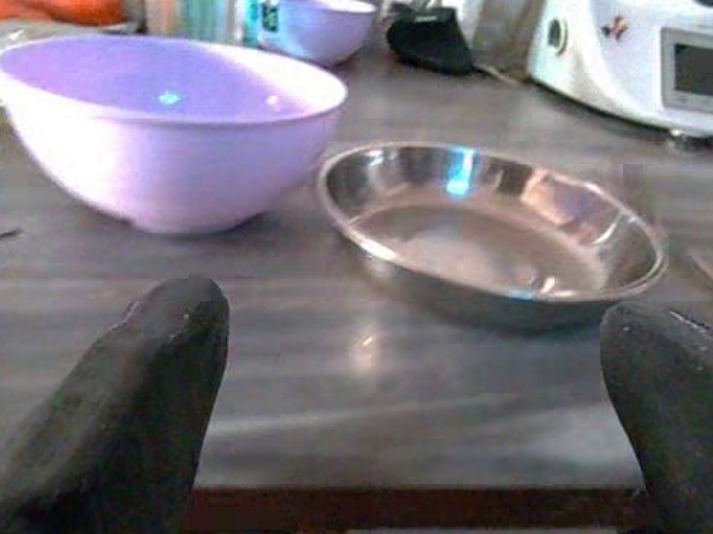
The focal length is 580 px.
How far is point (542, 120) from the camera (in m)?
0.55
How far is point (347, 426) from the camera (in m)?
0.17
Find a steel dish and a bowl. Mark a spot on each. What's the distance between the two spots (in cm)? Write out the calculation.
Steel dish: pixel (493, 229), depth ≈ 29.4 cm
Bowl: pixel (165, 123), depth ≈ 18.5 cm
Offset in the image plane ≈ 13.0 cm
Depth offset = 29.4 − 18.5 = 10.9 cm
Straight-line distance = √(offset in the image plane² + depth offset²) = √(13.0² + 10.9²) = 17.0 cm
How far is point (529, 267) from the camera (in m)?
0.27
